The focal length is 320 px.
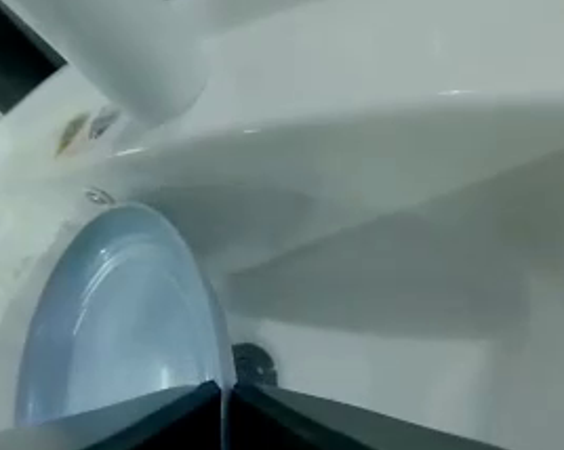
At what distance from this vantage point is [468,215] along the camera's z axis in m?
0.114

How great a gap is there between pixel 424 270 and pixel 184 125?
134 mm

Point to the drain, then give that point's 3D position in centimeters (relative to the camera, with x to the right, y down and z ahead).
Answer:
[251, 371], at (-2.1, 11.3, 23.3)

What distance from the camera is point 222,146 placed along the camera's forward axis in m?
0.133

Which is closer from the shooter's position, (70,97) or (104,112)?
(104,112)

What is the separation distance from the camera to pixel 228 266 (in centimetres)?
22.4

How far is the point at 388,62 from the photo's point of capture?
10.3 centimetres

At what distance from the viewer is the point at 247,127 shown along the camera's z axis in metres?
0.123

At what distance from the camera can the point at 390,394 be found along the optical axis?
18.1cm

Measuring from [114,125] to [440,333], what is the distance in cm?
23.5

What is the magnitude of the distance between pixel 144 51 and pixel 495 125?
0.441 ft

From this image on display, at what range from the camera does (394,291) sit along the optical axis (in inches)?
6.81

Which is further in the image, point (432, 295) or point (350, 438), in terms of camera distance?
point (432, 295)

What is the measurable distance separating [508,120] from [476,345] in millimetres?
135

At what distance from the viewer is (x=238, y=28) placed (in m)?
0.155

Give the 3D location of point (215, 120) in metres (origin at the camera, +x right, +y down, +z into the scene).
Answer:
(-0.028, -0.046, 0.132)

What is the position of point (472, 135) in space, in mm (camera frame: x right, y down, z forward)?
(58, -27, 90)

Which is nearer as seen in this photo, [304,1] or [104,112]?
[304,1]
